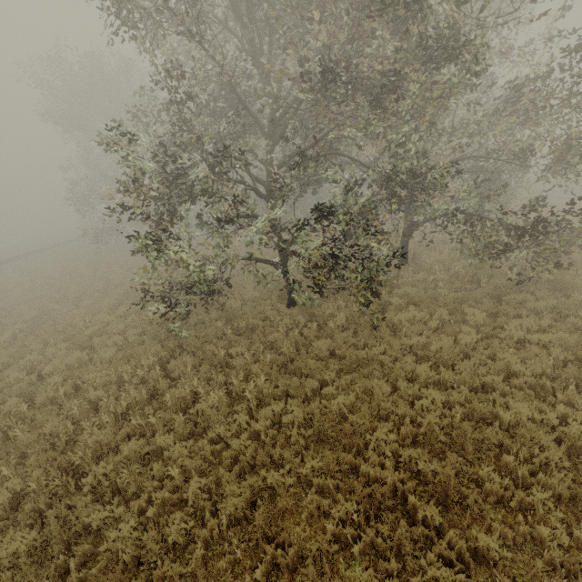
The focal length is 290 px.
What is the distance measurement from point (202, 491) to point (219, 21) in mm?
12421

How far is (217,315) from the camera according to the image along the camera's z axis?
1252 cm

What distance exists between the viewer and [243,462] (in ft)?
19.2

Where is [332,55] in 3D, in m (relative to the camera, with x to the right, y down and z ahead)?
(0.93, -5.30, 6.57)

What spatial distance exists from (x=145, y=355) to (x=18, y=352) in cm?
559

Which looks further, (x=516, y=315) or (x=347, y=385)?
(x=516, y=315)

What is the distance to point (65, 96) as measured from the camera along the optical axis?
2369 cm

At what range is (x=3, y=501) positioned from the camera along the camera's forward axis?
5.66 metres

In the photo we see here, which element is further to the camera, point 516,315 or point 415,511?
point 516,315

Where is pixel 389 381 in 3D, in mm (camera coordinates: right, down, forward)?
(2536, 2326, 7480)

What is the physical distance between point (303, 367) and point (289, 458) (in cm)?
279

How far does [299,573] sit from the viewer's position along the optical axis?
405 cm

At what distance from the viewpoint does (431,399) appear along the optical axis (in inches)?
262

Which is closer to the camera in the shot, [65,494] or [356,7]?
[65,494]

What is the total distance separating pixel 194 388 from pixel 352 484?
477 cm

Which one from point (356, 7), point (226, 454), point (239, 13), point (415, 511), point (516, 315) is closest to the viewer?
point (415, 511)

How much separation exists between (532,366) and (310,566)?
21.1ft

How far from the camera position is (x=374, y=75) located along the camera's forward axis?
6.50 m

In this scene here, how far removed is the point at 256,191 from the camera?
994cm

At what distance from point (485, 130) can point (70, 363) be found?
52.8 ft

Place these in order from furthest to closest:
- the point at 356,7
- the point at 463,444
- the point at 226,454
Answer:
the point at 356,7 > the point at 226,454 > the point at 463,444

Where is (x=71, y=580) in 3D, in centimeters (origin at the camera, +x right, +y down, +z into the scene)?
(-333, 440, 442)

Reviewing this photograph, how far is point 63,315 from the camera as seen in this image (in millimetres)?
14797
